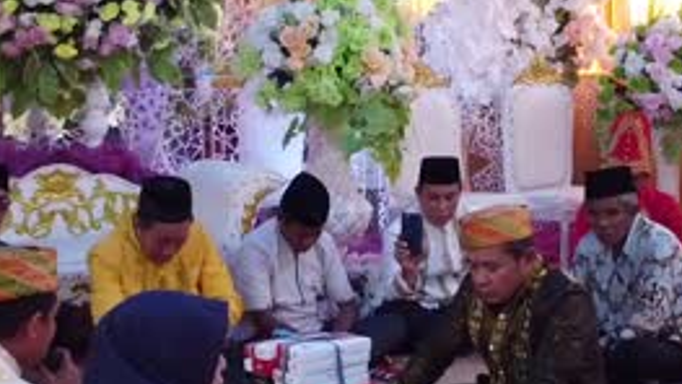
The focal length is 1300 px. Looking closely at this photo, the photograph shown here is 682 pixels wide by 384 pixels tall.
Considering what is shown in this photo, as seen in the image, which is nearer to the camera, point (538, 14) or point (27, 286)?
point (27, 286)

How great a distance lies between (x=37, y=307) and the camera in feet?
9.38

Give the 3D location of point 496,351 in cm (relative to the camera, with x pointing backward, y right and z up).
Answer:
(-386, 47, -48)

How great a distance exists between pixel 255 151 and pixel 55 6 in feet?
6.52

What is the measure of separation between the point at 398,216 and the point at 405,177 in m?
0.64

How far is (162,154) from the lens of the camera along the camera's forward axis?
20.3 ft

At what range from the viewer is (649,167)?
766 cm

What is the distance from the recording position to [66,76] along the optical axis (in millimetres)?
4956

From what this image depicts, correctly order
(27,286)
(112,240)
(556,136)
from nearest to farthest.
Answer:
(27,286), (112,240), (556,136)

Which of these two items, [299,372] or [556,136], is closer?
[299,372]

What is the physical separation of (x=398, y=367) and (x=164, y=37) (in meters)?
1.69

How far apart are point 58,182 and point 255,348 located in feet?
5.54

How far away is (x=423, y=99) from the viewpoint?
7.12m

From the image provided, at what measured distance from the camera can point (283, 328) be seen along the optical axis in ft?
17.4

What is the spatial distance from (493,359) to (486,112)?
4.03m

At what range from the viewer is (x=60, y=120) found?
5192 mm

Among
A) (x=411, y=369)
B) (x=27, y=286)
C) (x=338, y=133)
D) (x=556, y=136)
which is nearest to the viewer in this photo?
(x=27, y=286)

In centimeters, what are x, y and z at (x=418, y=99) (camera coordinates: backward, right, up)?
(-706, 42, 49)

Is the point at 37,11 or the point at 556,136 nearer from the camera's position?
the point at 37,11

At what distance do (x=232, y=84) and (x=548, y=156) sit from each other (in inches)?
89.7

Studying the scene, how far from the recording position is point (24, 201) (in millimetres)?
5467

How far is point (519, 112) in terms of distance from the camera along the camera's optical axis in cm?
761

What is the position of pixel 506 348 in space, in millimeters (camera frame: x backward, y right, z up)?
(-3841, 495, -468)
